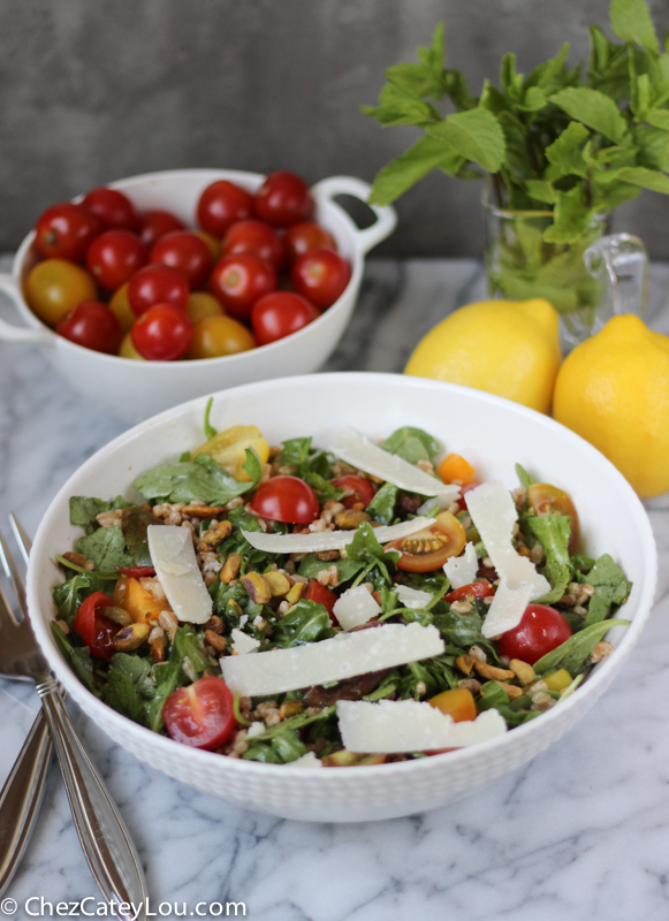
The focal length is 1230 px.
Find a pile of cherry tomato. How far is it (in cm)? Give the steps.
Position in the image: (185, 271)
Edges: (24, 284), (344, 259)
Size in the image = sqrt((344 - 24)^2 + (284 - 259)^2) = 321 px
True size: about 18.0 cm
Depth = focal length * true size / size in the image = 1230 * 18.0 / 321 = 69.0 cm
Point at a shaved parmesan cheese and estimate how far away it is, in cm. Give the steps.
Position in the image: (331, 660)
Edges: (225, 678), (441, 639)
Size in the image = sqrt((441 - 225)^2 + (678 - 639)^2) = 219 px
True size: about 8.7 cm
Depth = focal length * true size / size in the image = 1230 * 8.7 / 219 = 48.9 cm
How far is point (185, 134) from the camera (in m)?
0.789
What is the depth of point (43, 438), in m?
0.702
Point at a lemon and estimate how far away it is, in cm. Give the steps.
Position in the image: (495, 350)
Edges: (416, 348), (560, 352)
Size in the image = sqrt((560 - 416)^2 + (352 - 348)^2) = 144 px
True size: about 7.3 cm
Depth = focal length * true size / size in the image = 1230 * 7.3 / 144 = 62.4 cm
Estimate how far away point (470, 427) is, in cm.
59.9
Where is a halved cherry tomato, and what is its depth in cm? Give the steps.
Position in the image: (200, 714)
Edges: (169, 733), (232, 694)
Size in the image = sqrt((232 - 169)^2 + (733 - 694)^2) = 74 px
True size: about 2.8 cm
Depth = focal length * true size / size in the image = 1230 * 2.8 / 74 = 46.5 cm
